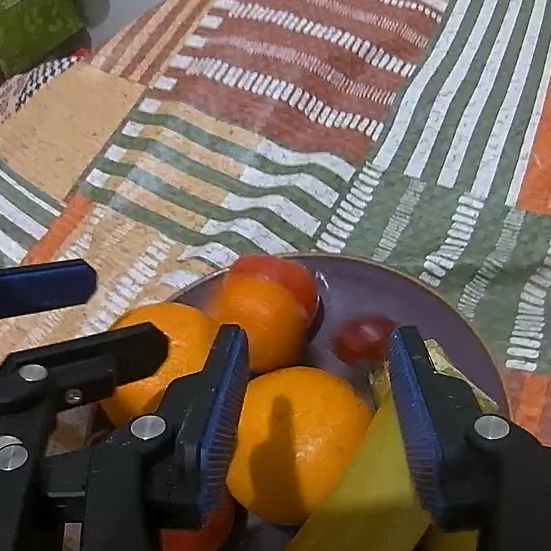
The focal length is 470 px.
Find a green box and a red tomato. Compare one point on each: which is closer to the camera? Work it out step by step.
Green box: at (17, 22), depth ≈ 110.0 cm
Red tomato: at (359, 341), depth ≈ 20.2 cm
Compare the depths: 20.2 < 110.0
Closer: red tomato
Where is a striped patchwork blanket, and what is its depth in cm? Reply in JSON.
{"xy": [531, 141], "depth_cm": 29.9}
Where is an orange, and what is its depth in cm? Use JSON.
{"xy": [301, 430], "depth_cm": 15.4}
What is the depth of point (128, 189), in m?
0.314
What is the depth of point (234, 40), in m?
0.367
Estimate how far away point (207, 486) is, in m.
0.068
